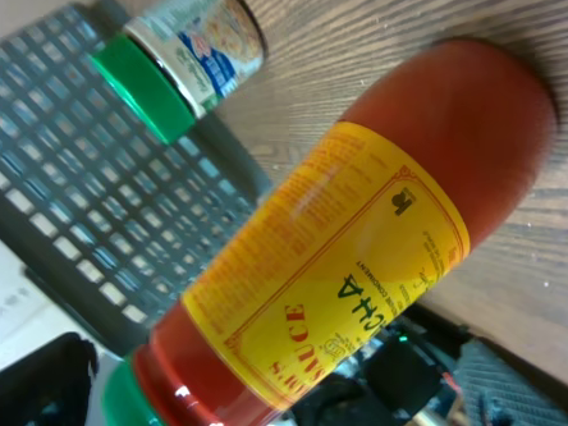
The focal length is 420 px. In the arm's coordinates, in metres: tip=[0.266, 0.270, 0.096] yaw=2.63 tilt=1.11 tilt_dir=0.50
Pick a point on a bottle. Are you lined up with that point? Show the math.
Bottle: at (415, 175)
Going straight down, the gripper lands at: (452, 191)
Error right in the image ~ -0.009 m
Error up in the image ~ 0.000 m
Image right, in the arm's axes = (cos(yaw), sin(yaw)) = (cos(2.63), sin(2.63)) = (-0.872, 0.490)
Image up, in the arm's axes = (-sin(yaw), cos(yaw)) = (-0.490, -0.872)
Move = error right * image right + error up * image up = -0.009 * (-0.872, 0.490) + 0.000 * (-0.490, -0.872) = (0.008, -0.004) m
New position = tip + move = (0.266, 0.270) + (0.008, -0.004) = (0.274, 0.266) m
Length of the move = sqrt(0.008**2 + (-0.004)**2) = 0.009 m
Lined up (within 0.02 m)? 0.009 < 0.02, so yes
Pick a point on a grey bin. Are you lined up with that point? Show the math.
Grey bin: at (114, 207)
Going straight down, the gripper lands at: (452, 191)
Error right in the image ~ -0.237 m
Error up in the image ~ -0.368 m
Image right, in the arm's axes = (cos(yaw), sin(yaw)) = (cos(2.63), sin(2.63)) = (-0.872, 0.490)
Image up, in the arm's axes = (-sin(yaw), cos(yaw)) = (-0.490, -0.872)
Move = error right * image right + error up * image up = -0.237 * (-0.872, 0.490) + (-0.368) * (-0.490, -0.872) = (0.387, 0.205) m
New position = tip + move = (0.266, 0.270) + (0.387, 0.205) = (0.653, 0.475) m
Length of the move = sqrt(0.387**2 + 0.205**2) = 0.438 m
Lined up (within 0.02 m)? 0.438 >= 0.02, so no
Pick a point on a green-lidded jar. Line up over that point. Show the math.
Green-lidded jar: at (184, 53)
Going straight down, the gripper lands at: (452, 191)
Error right in the image ~ -0.147 m
Error up in the image ~ -0.094 m, ignoring height (the point only appears above the landing spot because of the viewpoint)
Image right, in the arm's axes = (cos(yaw), sin(yaw)) = (cos(2.63), sin(2.63)) = (-0.872, 0.490)
Image up, in the arm's axes = (-sin(yaw), cos(yaw)) = (-0.490, -0.872)
Move = error right * image right + error up * image up = -0.147 * (-0.872, 0.490) + (-0.094) * (-0.490, -0.872) = (0.174, 0.010) m
New position = tip + move = (0.266, 0.270) + (0.174, 0.010) = (0.440, 0.280) m
Length of the move = sqrt(0.174**2 + 0.010**2) = 0.174 m
Lined up already (within 0.02 m)? 0.174 >= 0.02, so no
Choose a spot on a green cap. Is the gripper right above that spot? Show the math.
Green cap: at (131, 71)
Going straight down, the gripper lands at: (452, 191)
Error right in the image ~ -0.155 m
Error up in the image ~ -0.090 m, ignoring height (the point only appears above the landing spot because of the viewpoint)
Image right, in the arm's axes = (cos(yaw), sin(yaw)) = (cos(2.63), sin(2.63)) = (-0.872, 0.490)
Image up, in the arm's axes = (-sin(yaw), cos(yaw)) = (-0.490, -0.872)
Move = error right * image right + error up * image up = -0.155 * (-0.872, 0.490) + (-0.090) * (-0.490, -0.872) = (0.179, 0.003) m
New position = tip + move = (0.266, 0.270) + (0.179, 0.003) = (0.445, 0.273) m
Length of the move = sqrt(0.179**2 + 0.003**2) = 0.179 m
Lined up (within 0.02 m)? 0.179 >= 0.02, so no
